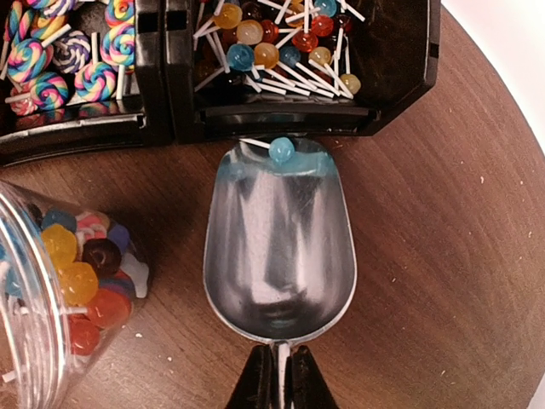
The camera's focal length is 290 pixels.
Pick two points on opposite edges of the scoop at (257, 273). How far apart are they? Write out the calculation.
Actual span ≈ 5.8 cm
Endpoints: (203, 273), (356, 273)
Span in pixels = 356 - 203 = 153 px
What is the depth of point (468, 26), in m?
0.25
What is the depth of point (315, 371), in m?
0.07
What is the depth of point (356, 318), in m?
0.17
